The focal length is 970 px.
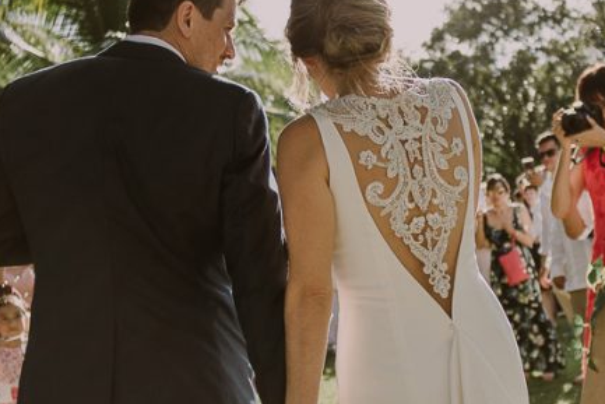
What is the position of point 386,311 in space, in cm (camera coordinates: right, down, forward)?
(24, 30, 268)

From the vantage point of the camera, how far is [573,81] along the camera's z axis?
3082cm

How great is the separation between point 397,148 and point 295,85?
1.36ft

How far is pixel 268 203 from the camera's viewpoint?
2.47 metres

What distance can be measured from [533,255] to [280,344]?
9283 mm

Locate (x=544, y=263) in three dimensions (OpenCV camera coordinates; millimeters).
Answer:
(3010, 763, 11767)

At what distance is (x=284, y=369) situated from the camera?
8.34ft

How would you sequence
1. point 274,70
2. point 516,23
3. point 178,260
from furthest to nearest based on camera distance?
point 516,23, point 274,70, point 178,260

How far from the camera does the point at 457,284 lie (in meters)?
2.72

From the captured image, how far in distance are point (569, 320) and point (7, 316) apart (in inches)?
360

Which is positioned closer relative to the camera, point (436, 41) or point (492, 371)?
point (492, 371)

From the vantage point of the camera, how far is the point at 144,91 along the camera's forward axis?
8.16 ft

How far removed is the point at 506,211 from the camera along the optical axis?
990cm

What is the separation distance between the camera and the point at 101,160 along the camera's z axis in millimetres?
2449

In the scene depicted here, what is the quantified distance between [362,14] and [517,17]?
1194 inches

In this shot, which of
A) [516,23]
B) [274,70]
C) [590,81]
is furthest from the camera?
[516,23]

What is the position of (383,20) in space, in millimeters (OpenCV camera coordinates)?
(232, -512, 2732)

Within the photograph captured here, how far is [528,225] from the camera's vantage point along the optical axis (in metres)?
10.8

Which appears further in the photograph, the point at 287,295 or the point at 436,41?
the point at 436,41

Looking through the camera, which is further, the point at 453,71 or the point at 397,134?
the point at 453,71

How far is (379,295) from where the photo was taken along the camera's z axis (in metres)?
2.68

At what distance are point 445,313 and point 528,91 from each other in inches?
1195

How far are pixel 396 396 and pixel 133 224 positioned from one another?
2.82 ft
